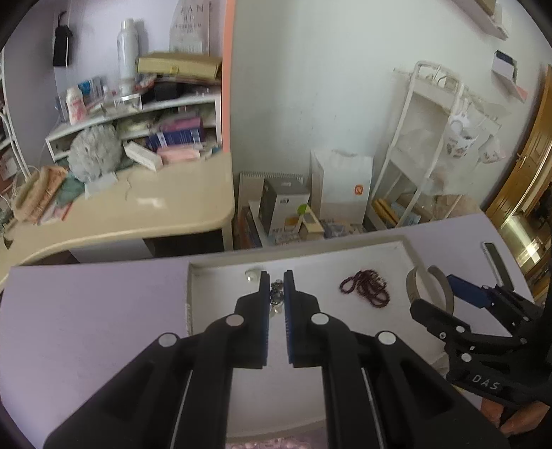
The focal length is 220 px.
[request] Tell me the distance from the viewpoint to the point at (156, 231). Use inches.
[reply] Looks like 11.5 in.
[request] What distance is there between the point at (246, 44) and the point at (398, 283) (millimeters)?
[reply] They're about 653 mm apart.
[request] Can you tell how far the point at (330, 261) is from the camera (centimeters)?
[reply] 26.6 cm from the camera.
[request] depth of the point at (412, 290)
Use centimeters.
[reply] I'd estimate 14.7 cm.
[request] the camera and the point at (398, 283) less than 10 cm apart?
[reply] Nope.
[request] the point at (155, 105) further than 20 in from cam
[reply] Nope.
